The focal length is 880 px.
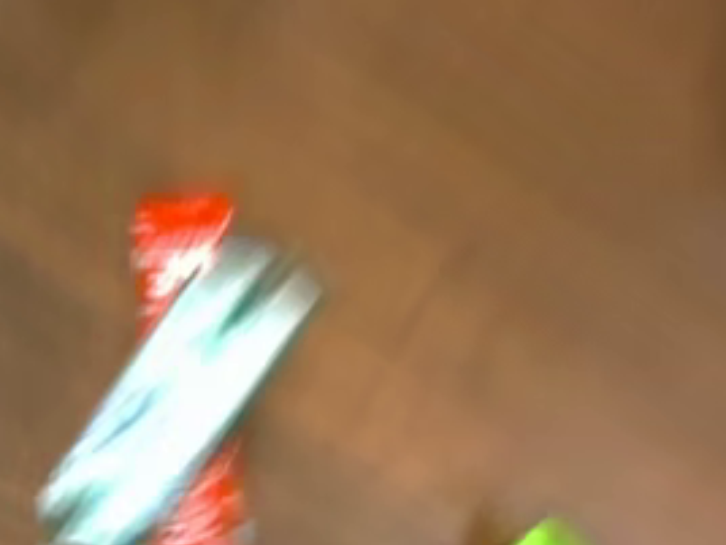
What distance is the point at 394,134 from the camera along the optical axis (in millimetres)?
371

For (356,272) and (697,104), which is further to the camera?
(697,104)

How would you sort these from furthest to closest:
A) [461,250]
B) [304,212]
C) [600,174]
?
1. [600,174]
2. [461,250]
3. [304,212]

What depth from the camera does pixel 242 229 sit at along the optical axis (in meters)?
0.34

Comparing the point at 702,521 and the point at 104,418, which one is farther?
the point at 702,521

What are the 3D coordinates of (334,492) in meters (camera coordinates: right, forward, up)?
(-0.012, 0.349, -0.088)

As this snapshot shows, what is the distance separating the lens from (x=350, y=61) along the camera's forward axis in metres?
0.36

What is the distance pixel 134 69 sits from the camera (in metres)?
0.33

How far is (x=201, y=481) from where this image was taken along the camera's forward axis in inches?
12.83

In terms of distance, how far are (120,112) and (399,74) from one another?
11.8 cm

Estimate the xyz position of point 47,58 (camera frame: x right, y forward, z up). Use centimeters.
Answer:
(-11.4, 31.2, 7.7)

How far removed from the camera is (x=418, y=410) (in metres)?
0.37

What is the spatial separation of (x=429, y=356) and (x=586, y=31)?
0.17 m

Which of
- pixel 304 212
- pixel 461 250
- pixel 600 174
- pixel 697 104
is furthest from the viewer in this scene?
pixel 697 104

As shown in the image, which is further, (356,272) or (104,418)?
(356,272)

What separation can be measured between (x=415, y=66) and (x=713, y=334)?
196mm

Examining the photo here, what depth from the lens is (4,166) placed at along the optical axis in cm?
30.3

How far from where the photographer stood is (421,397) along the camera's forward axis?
1.210ft

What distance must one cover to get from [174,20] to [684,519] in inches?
12.61

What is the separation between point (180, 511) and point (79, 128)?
0.480 feet

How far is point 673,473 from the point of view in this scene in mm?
424

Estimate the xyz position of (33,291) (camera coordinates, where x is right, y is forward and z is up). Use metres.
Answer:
(-0.118, 0.304, -0.007)

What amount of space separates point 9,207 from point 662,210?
0.29 metres
